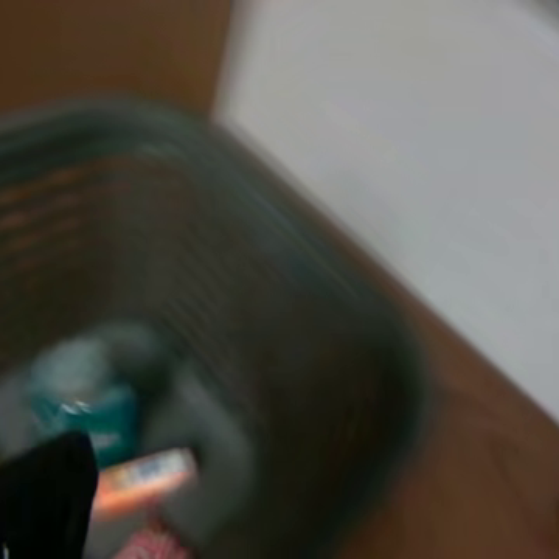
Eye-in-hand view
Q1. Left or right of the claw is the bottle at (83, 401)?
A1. Left

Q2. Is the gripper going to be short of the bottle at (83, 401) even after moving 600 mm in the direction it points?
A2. No

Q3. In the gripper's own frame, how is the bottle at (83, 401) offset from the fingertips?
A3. 229 mm to the left, 229 mm down, 292 mm forward

